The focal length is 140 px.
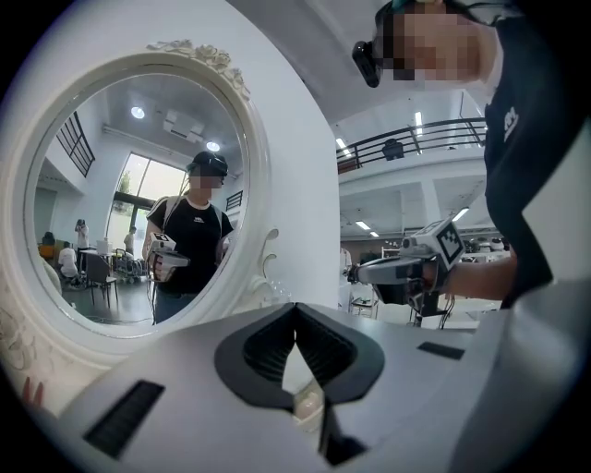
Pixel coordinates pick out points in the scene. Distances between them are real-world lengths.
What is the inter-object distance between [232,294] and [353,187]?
9.679 ft

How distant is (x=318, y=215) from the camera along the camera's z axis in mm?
612

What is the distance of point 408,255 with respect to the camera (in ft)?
0.69

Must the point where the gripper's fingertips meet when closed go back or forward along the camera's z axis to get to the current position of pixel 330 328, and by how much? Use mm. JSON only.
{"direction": "back", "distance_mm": 46}

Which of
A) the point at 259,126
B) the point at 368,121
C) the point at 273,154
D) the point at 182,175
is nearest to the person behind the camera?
the point at 182,175

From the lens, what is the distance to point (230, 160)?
290 millimetres

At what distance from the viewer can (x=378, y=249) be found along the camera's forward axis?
474.5 centimetres

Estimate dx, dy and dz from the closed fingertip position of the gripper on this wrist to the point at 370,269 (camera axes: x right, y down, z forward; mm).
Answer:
(108, -1, 87)

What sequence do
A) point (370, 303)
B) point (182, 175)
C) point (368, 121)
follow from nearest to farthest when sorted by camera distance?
point (182, 175), point (370, 303), point (368, 121)

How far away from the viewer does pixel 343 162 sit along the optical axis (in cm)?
301.9

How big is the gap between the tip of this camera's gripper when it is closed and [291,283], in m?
0.35

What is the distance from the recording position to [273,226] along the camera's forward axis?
335 millimetres

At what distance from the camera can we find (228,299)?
23.4cm

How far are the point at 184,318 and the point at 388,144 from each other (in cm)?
411.3

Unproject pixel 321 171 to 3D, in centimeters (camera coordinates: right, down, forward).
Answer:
(13.8, -33.4, 68.6)

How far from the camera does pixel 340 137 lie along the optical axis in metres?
4.20

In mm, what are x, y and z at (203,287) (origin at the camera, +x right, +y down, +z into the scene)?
(-176, 101, 231)

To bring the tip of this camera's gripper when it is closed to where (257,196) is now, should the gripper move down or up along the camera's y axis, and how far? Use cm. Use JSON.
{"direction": "up", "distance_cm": 14.3}

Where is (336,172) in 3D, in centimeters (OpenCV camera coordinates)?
(28.2, -43.1, 88.8)

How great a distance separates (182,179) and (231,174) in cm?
10.8

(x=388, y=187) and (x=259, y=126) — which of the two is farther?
(x=388, y=187)

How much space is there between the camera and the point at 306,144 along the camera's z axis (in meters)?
0.57

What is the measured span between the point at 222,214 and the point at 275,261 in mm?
194

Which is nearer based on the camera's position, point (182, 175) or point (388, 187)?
point (182, 175)

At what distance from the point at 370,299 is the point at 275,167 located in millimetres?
2416

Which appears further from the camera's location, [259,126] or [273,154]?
[273,154]

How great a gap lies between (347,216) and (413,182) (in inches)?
93.81
